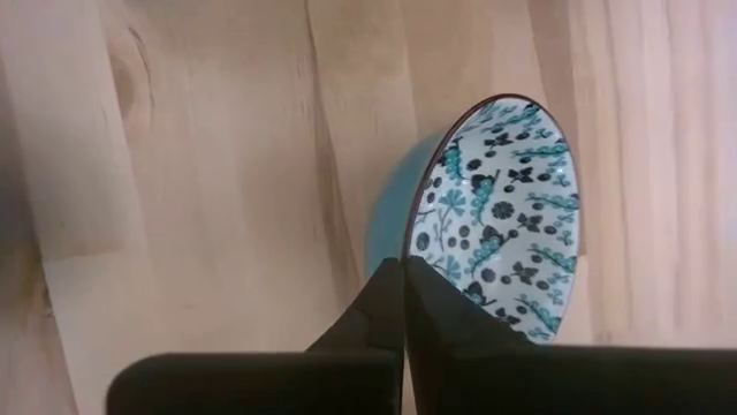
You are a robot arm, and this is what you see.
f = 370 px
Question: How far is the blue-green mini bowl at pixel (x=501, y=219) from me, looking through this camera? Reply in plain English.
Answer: It's roughly 7.1 inches from the lens.

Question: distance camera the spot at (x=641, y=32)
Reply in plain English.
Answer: 8.3 inches from the camera.

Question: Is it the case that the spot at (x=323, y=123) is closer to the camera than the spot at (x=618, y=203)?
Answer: Yes.

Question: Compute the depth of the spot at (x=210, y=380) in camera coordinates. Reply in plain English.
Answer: 1.4 inches.

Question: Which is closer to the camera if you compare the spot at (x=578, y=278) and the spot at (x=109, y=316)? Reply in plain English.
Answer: The spot at (x=109, y=316), by the look of it.

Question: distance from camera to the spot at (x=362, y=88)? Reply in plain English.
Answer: It's 7.3 inches away.

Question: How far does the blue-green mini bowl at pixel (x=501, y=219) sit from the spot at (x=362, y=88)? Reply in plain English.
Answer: 3.7 inches

